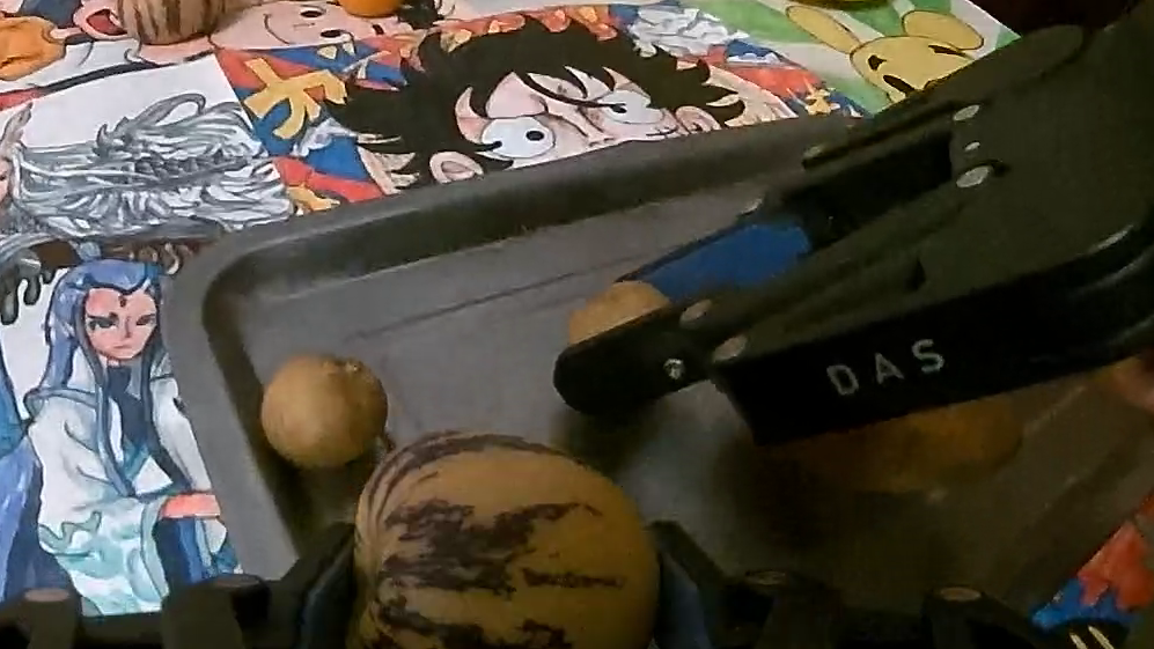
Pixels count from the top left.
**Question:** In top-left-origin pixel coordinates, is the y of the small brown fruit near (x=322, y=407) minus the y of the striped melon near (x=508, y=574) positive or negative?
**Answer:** negative

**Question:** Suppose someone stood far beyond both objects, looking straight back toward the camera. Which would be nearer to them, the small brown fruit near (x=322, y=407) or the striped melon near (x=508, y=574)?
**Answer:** the small brown fruit

